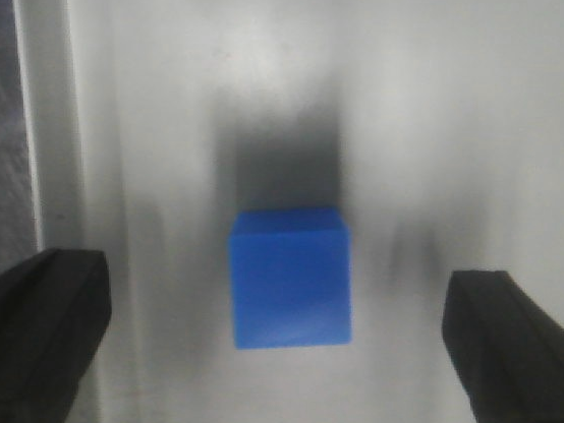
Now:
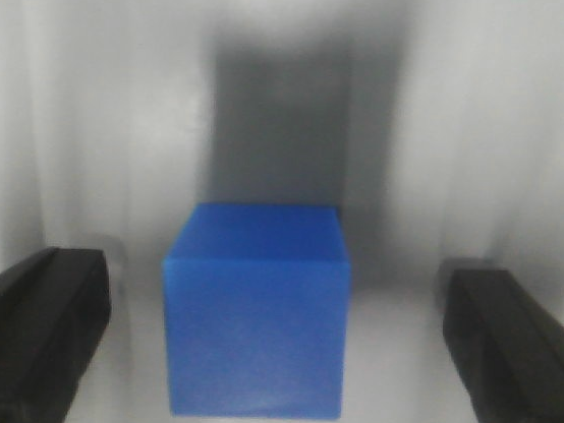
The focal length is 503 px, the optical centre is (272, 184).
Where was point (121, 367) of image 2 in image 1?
[186, 344]
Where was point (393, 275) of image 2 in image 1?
[383, 258]
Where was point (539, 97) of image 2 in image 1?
[470, 124]
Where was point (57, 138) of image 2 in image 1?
[141, 172]
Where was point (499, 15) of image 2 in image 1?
[436, 72]
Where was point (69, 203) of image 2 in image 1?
[149, 218]
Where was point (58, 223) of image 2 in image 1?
[140, 233]
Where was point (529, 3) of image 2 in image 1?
[455, 63]
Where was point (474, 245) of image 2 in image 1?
[439, 232]
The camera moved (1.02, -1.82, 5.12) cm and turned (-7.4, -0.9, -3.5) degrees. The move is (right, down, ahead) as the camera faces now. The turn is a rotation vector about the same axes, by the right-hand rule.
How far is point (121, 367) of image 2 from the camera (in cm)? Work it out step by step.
Same point in image 1: (186, 344)
Lens distortion: small
With the camera's turn undone = (186, 344) rotated by (7.4, 0.9, 3.5) degrees = (189, 270)
Shift in y = 270 − 367 = -97 px
Pixels from centre = 270 − 184 = 86 px
Depth = (focal length × move down − pixels from centre × move ahead) ÷ shift = (503 × (-1.82) − 86 × 5.12) ÷ (-97) = (-915.46 − 440.32) ÷ (-97) = -1355.78 ÷ (-97) = 14.0 cm
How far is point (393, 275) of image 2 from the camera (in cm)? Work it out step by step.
Same point in image 1: (383, 258)
Lens distortion: small
With the camera's turn undone = (383, 258) rotated by (7.4, 0.9, 3.5) degrees = (387, 199)
Shift in y = 199 − 275 = -76 px
Pixels from centre = 199 − 184 = 15 px
Depth = (focal length × move down − pixels from centre × move ahead) ÷ shift = (503 × (-1.82) − 15 × 5.12) ÷ (-76) = (-915.46 − 76.8) ÷ (-76) = -992.26 ÷ (-76) = 13.1 cm
